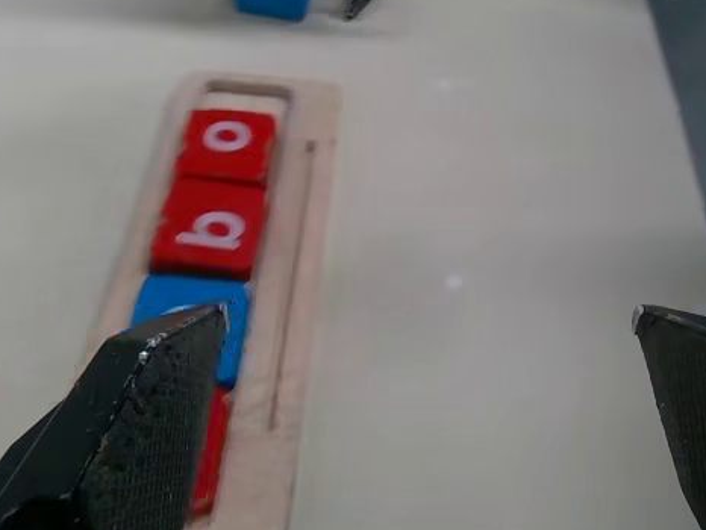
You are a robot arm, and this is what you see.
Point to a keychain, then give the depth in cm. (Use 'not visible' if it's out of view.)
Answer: not visible
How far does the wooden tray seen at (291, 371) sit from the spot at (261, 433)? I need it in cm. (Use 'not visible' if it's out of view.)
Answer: Around 1.9 centimetres.
